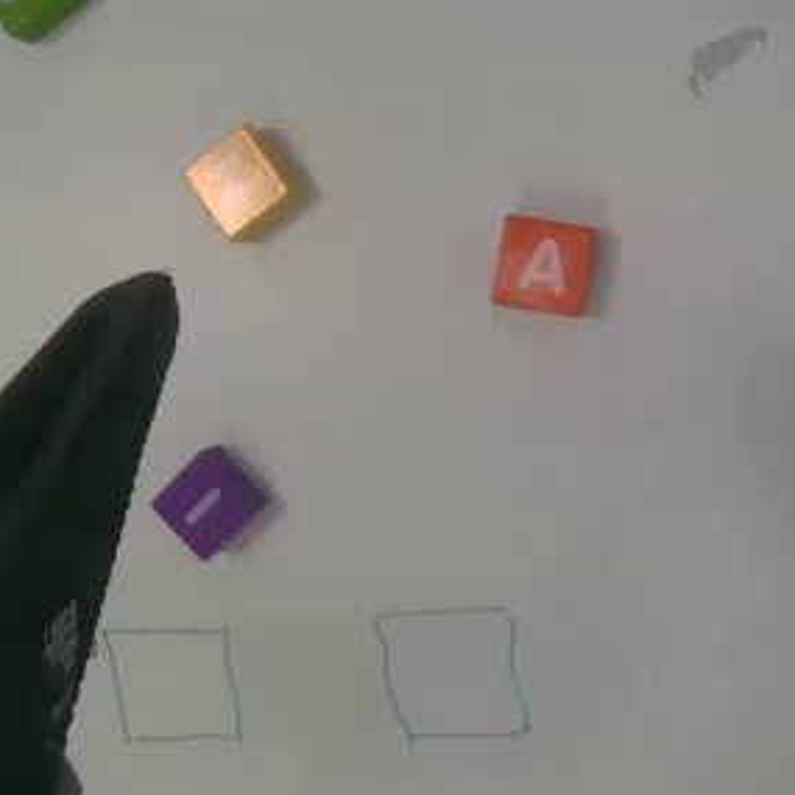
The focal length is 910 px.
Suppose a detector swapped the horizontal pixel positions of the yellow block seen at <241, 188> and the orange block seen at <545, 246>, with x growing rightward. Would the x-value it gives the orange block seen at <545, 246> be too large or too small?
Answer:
too small
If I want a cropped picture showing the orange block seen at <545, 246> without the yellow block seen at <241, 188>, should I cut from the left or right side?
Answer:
left
